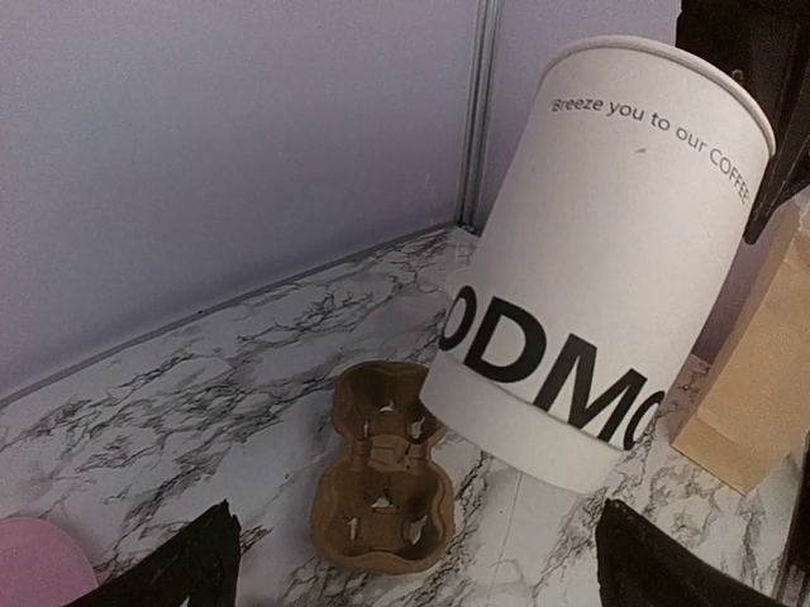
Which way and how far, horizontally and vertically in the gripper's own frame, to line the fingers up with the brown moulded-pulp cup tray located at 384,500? 0.03 m left, then 0.20 m down.
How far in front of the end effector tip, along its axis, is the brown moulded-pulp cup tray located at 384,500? 0.18 m.
